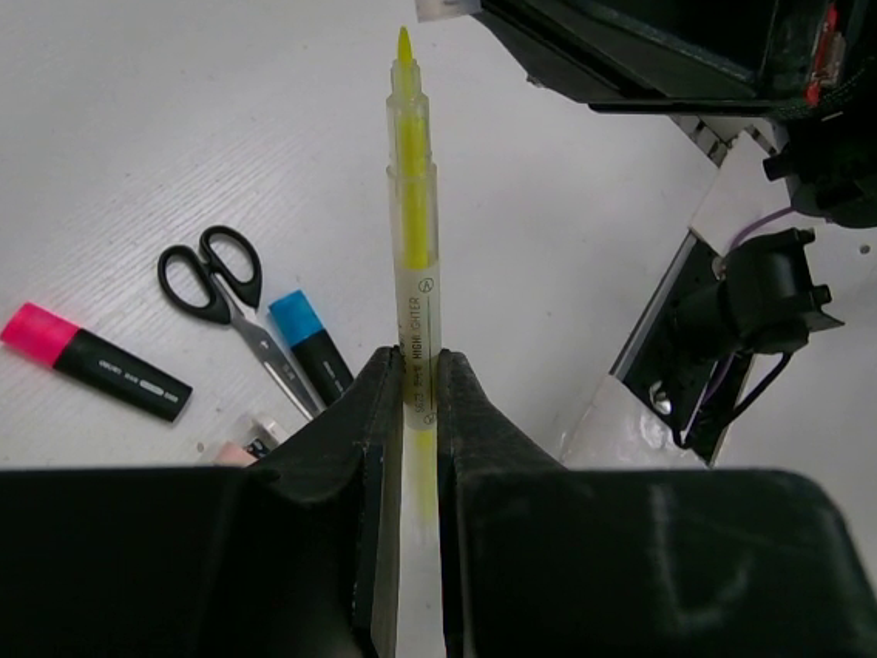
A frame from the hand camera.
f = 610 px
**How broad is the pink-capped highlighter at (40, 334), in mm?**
25 mm.

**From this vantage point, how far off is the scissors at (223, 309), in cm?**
39.2 cm.

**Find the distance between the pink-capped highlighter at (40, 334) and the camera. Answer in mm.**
336 mm.

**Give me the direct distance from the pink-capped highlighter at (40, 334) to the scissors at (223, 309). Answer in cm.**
10.0 cm.

